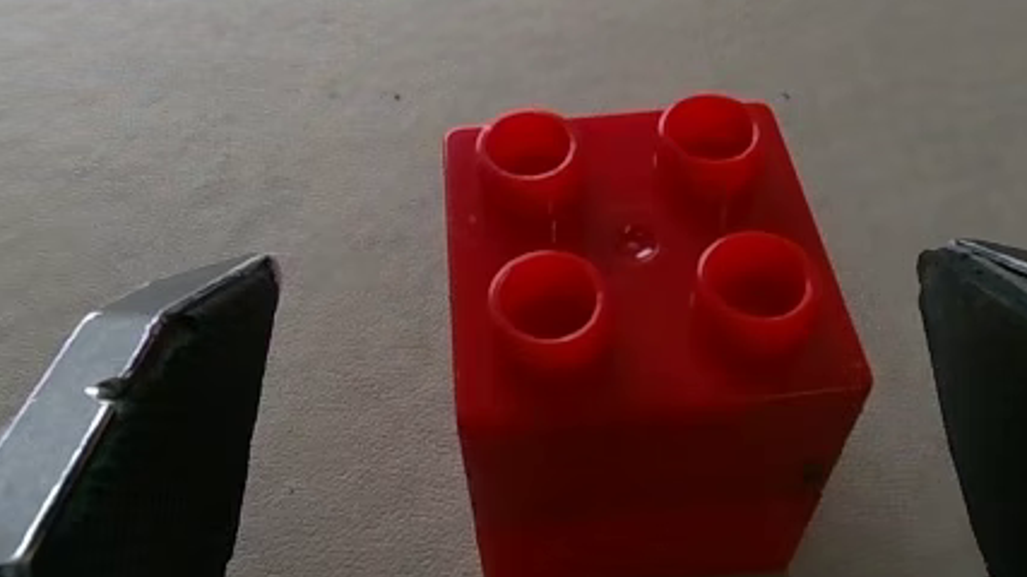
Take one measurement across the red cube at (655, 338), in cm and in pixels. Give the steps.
Real span: about 3.2 cm
Edges: (455, 362), (847, 317)
Span in the image = sqrt((847 - 455)^2 + (362 - 317)^2) = 395 px
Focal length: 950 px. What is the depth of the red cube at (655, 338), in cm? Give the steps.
Depth = focal length * real span / span in the image = 950 * 3.2 / 395 = 7.7 cm
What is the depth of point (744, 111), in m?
0.088
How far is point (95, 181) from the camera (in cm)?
13.5
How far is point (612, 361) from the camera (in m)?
0.076
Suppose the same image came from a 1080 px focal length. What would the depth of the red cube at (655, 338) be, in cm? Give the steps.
Depth = focal length * real span / span in the image = 1080 * 3.2 / 395 = 8.7 cm
